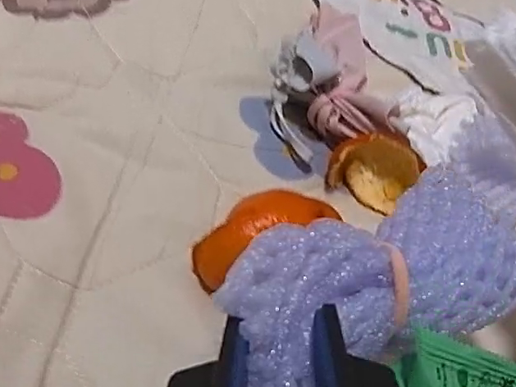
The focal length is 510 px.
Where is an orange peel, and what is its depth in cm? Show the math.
Pixel: (257, 212)
Edge pixels: (192, 264), (313, 197)
Apparent span = √((313 - 192)² + (264 - 197)²) = 138 px
Actual span ≈ 5.4 cm
Depth = focal length × actual span / apparent span = 510 × 5.4 / 138 = 20.0 cm
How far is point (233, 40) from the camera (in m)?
0.293
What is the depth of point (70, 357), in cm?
15.7
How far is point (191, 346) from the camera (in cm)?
17.7
